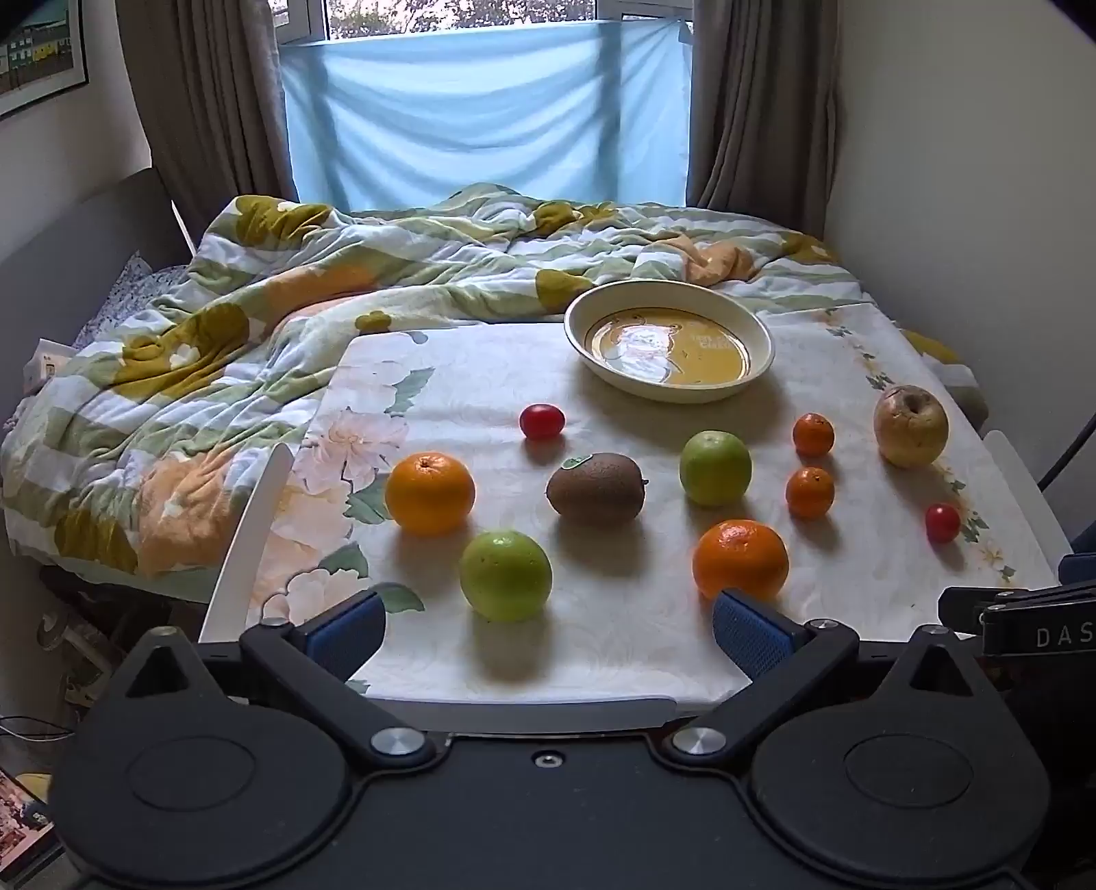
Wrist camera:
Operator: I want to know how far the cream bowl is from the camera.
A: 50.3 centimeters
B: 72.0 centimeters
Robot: A: 50.3 centimeters
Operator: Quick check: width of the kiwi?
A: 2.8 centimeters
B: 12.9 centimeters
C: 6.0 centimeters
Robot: C: 6.0 centimeters
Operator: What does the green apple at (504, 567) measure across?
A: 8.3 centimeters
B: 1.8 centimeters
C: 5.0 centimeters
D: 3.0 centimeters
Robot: C: 5.0 centimeters
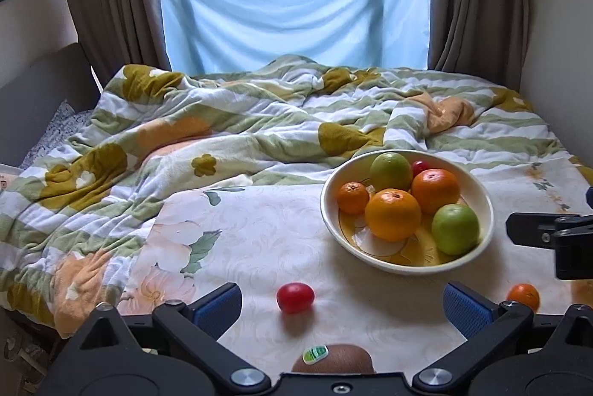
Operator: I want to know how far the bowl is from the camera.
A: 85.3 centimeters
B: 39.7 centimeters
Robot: B: 39.7 centimeters
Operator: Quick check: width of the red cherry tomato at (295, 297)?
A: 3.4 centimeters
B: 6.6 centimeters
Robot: A: 3.4 centimeters
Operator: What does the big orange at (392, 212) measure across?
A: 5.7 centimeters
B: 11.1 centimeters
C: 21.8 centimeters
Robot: A: 5.7 centimeters
